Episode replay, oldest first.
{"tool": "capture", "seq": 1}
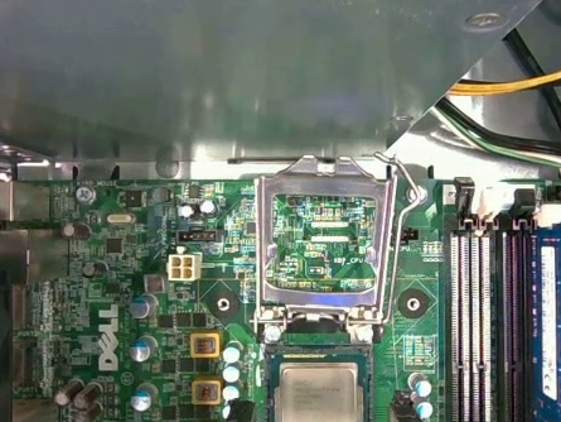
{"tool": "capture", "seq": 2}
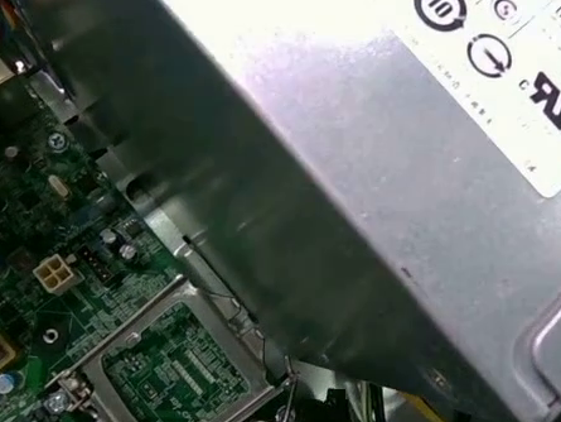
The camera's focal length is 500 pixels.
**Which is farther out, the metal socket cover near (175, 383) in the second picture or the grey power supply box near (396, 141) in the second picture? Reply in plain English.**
Depth comparison of the metal socket cover near (175, 383) in the second picture and the grey power supply box near (396, 141) in the second picture: the farther is the metal socket cover.

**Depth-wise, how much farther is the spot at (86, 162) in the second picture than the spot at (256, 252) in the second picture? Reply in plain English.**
Compared with the spot at (256, 252) in the second picture, the spot at (86, 162) in the second picture is farther from the lens by 0.086 meters.

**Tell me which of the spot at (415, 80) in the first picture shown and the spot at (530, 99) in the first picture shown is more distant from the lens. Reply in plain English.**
Comparing the spot at (415, 80) in the first picture shown with the spot at (530, 99) in the first picture shown, the object at greater depth is the spot at (530, 99) in the first picture shown.

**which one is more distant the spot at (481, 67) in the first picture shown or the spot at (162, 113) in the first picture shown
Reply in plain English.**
Of the spot at (481, 67) in the first picture shown and the spot at (162, 113) in the first picture shown, the one sitting further away is the spot at (481, 67) in the first picture shown.

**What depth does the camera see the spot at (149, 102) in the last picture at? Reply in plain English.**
The spot at (149, 102) in the last picture lies at roughly 0.092 meters from the camera.

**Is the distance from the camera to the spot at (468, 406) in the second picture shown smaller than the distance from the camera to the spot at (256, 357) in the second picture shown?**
Yes.

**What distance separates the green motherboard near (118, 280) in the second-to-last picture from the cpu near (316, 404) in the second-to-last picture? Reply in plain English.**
The green motherboard near (118, 280) in the second-to-last picture and the cpu near (316, 404) in the second-to-last picture sit about 0.092 meters from each other.

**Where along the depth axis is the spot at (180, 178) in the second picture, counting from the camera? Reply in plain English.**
From the lens, the spot at (180, 178) in the second picture is about 0.119 meters away.

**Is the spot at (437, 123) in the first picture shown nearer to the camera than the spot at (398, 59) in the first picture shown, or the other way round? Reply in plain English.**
The nearer to the camera, of the spot at (398, 59) in the first picture shown and the spot at (437, 123) in the first picture shown, is the spot at (398, 59) in the first picture shown.

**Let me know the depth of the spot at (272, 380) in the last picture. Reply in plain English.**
The spot at (272, 380) in the last picture sits 0.182 meters from the camera.

